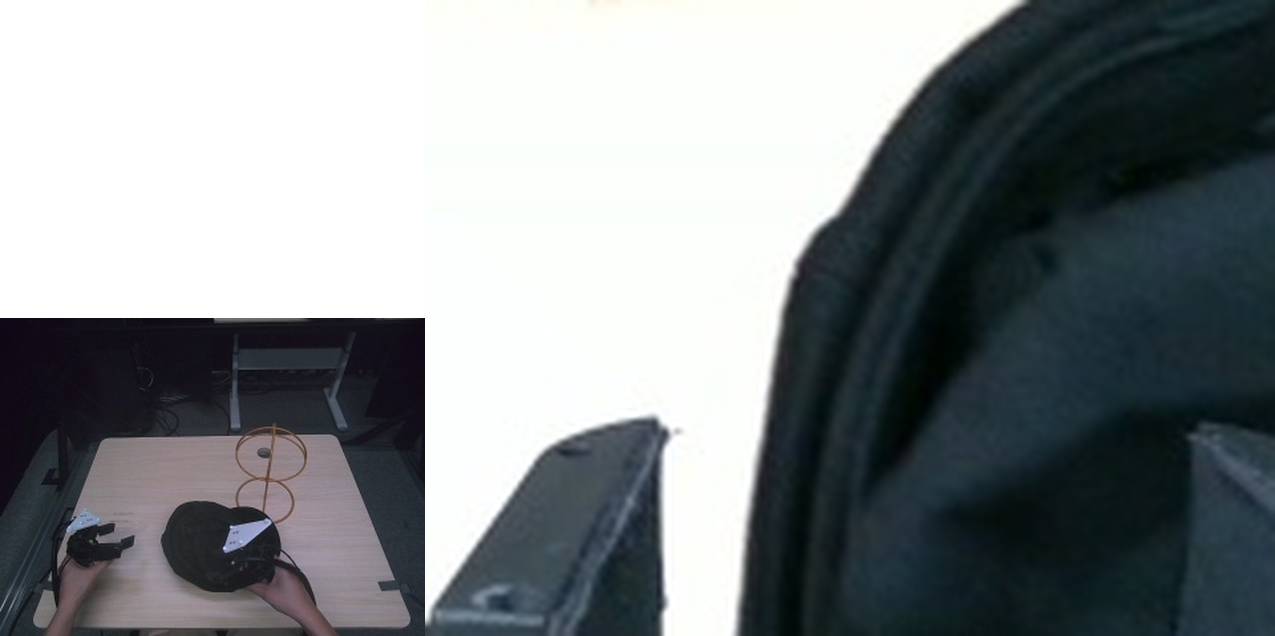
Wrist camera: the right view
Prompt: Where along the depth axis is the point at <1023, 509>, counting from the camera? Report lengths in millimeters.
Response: 138

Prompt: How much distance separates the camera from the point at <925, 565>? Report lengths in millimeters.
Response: 132

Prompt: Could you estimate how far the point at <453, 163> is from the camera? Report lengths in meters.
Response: 0.273

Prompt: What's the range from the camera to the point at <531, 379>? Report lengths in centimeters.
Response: 23.5

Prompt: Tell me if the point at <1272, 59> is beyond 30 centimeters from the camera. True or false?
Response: False

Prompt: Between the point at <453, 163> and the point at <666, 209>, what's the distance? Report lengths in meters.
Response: 0.056

